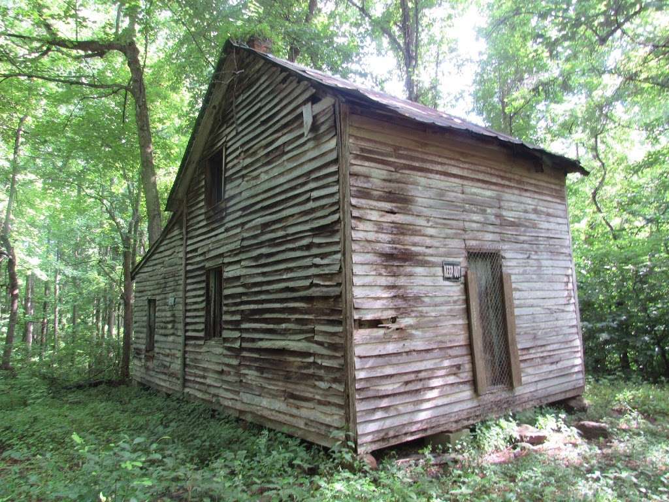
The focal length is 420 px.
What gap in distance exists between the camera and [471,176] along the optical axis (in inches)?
284

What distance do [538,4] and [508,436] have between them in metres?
15.1

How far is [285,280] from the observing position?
6.70m

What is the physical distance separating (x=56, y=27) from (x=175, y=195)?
658 centimetres

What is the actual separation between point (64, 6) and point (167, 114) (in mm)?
5252

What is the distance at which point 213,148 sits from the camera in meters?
9.76

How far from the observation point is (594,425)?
22.4 feet

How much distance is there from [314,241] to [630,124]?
17.7 meters

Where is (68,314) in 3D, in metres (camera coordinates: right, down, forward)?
(-23.80, 5.64, 37.44)

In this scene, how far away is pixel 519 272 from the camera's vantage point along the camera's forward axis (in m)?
7.64

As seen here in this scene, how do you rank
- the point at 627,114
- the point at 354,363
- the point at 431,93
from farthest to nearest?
1. the point at 431,93
2. the point at 627,114
3. the point at 354,363

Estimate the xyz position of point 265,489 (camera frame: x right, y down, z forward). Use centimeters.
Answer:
(-78, 271, 476)

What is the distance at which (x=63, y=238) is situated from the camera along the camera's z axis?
2800 cm

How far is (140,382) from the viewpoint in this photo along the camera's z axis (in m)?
12.6

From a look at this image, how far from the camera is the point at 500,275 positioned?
7.35 metres

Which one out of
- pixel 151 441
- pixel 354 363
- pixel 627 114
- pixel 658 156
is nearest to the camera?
pixel 354 363

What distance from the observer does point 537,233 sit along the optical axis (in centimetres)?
812

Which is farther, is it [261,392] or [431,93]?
[431,93]

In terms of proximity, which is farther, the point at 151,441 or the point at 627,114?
the point at 627,114

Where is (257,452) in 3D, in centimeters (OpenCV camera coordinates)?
(-108, 283, 588)

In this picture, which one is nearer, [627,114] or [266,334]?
[266,334]

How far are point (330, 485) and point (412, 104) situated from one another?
754 centimetres

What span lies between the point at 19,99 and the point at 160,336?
11.6m
